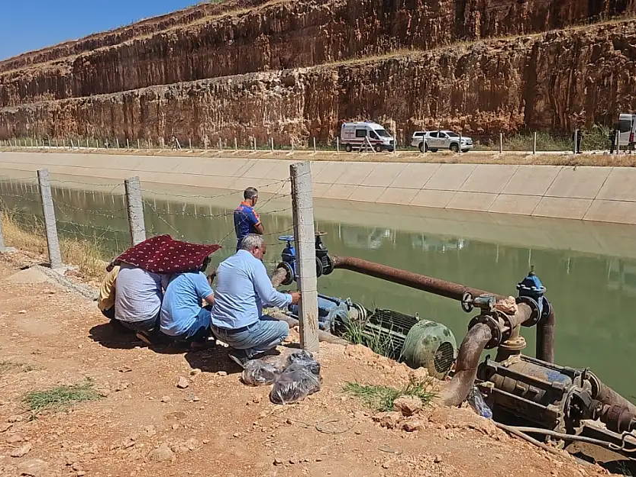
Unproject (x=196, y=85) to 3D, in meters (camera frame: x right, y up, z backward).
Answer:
(-10.37, 13.07, -48.63)

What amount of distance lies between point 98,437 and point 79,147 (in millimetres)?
51601

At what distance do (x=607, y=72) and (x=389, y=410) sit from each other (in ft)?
94.1

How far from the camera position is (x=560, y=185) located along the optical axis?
18.3 m

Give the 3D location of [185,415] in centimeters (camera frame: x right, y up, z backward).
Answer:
(-106, -142, -455)

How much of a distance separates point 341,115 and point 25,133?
1803 inches

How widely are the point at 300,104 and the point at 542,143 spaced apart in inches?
775

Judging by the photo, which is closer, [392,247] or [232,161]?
[392,247]

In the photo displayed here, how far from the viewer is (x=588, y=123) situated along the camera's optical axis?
93.6 feet

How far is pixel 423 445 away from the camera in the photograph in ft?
13.3

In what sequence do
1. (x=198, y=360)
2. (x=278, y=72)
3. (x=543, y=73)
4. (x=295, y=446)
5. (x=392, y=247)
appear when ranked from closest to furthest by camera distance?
(x=295, y=446) < (x=198, y=360) < (x=392, y=247) < (x=543, y=73) < (x=278, y=72)

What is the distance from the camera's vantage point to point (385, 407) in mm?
4597

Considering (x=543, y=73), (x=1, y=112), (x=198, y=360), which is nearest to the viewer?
(x=198, y=360)

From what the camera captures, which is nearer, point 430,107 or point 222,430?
point 222,430

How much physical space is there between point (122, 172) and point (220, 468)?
36095mm

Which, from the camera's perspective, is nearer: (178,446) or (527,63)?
(178,446)

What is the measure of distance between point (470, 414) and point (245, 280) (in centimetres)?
226

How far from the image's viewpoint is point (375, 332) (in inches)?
266

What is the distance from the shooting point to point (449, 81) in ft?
111

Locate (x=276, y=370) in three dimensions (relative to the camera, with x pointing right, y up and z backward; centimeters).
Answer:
(-38, -121, -516)

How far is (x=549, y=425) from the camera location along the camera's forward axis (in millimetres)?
4899

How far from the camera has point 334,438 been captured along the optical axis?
13.6ft

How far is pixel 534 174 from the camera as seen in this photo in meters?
19.3
